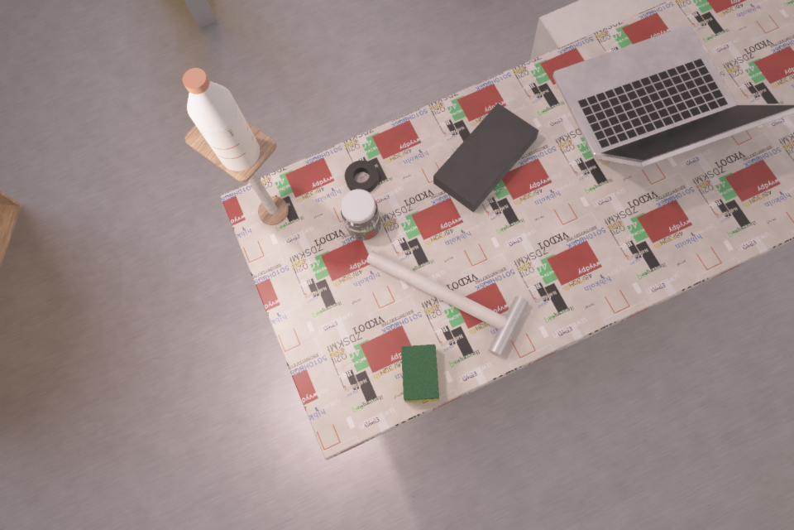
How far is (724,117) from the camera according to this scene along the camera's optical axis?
1199 mm

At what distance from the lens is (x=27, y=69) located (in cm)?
235.1

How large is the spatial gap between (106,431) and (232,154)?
132.6 centimetres

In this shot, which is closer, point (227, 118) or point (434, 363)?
point (227, 118)

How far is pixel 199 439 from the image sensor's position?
6.248 feet

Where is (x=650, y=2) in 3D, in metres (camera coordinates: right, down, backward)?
(0.758, -0.785, -1.968)

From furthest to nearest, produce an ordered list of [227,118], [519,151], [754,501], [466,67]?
1. [466,67]
2. [754,501]
3. [519,151]
4. [227,118]

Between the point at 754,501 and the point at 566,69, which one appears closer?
the point at 566,69

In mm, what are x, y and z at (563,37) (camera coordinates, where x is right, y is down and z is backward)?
(494, -672, -1949)

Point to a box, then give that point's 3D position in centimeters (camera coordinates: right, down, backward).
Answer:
[485, 156], at (16.9, -20.5, -124.8)

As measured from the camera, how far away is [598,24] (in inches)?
76.99

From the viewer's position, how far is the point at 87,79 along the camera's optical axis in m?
2.322

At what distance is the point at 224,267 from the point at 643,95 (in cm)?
132.9

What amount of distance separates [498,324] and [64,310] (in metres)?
1.514

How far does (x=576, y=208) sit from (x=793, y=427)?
1094 mm

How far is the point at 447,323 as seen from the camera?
1.188 meters

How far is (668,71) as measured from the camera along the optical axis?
130.4 centimetres

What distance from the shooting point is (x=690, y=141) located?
111.2 centimetres

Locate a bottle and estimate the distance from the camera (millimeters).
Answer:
[220, 121], 869 millimeters
